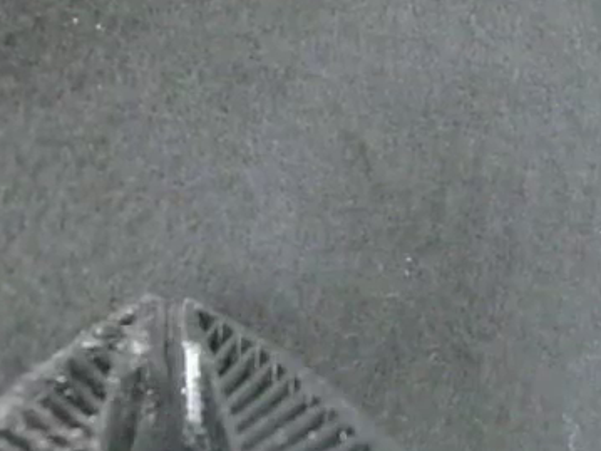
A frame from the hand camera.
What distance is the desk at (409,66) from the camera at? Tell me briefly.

It's about 7.3 in away.

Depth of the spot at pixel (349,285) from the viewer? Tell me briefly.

Around 6.6 in.

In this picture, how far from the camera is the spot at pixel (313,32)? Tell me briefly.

About 6.9 in.

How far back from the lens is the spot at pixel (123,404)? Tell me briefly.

It's 4.2 in away.

